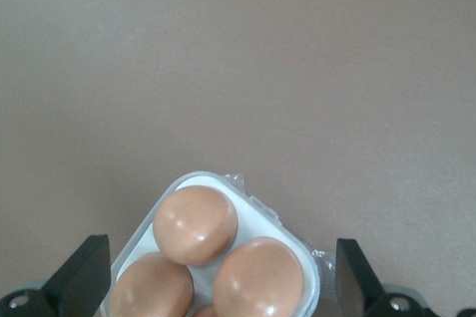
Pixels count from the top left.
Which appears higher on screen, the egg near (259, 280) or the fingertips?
the fingertips
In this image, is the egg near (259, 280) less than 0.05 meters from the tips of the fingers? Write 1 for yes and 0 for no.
1
